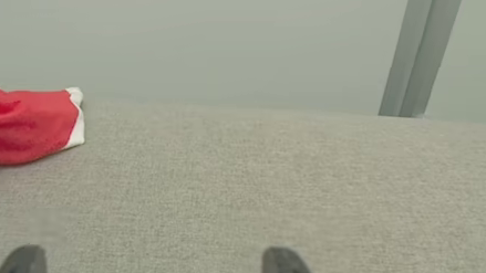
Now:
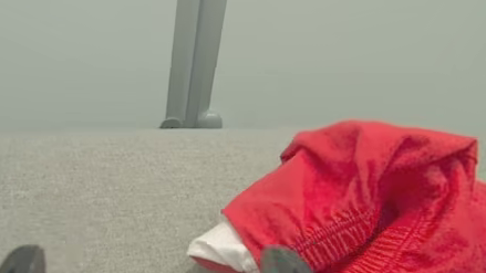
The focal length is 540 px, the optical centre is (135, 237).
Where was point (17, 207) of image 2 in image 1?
[279, 162]
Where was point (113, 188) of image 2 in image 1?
[366, 156]
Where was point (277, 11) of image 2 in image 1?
out of view
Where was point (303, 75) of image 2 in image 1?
out of view
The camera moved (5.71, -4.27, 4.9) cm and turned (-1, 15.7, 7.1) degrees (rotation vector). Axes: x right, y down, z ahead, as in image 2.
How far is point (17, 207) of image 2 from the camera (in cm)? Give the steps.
In image 1: (279, 162)
Lens distortion: small
Corrected for the turn = (279, 162) rotated by (1, -15.7, -7.1) degrees = (118, 147)
Shift in x = 118 - 17 = 101 px
Pixels from centre = 118 - 135 = -17 px
Depth = (focal length × move right - pixels from centre × move ahead) / shift = (540 × 5.71 - (-17) × 4.9) / 101 = (3083.4 - (-83.3)) / 101 = 3166.7 / 101 = 31.4 cm
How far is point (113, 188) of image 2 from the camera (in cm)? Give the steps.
In image 1: (366, 156)
Lens distortion: small
Corrected for the turn = (366, 156) rotated by (1, -15.7, -7.1) degrees = (195, 135)
Shift in x = 195 - 113 = 82 px
Pixels from centre = 195 - 135 = 60 px
Depth = (focal length × move right - pixels from centre × move ahead) / shift = (540 × 5.71 - 60 × 4.9) / 82 = (3083.4 - 294) / 82 = 2789.4 / 82 = 34.0 cm
